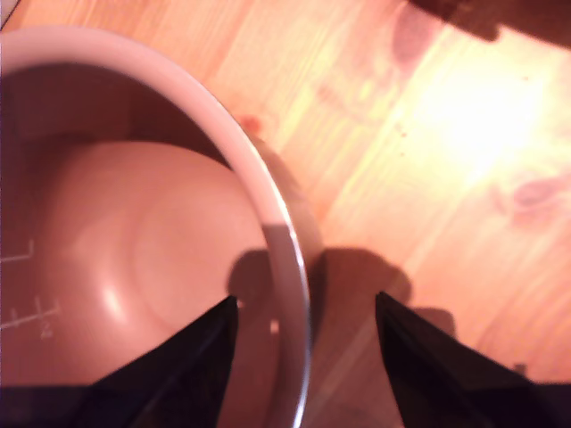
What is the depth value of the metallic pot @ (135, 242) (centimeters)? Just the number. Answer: 21.7
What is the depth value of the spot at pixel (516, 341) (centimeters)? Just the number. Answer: 18.3
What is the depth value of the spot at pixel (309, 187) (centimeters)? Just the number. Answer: 19.9
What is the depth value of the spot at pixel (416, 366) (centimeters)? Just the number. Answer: 9.7
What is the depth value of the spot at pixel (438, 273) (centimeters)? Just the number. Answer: 18.9
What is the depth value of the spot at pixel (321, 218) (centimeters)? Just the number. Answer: 20.0
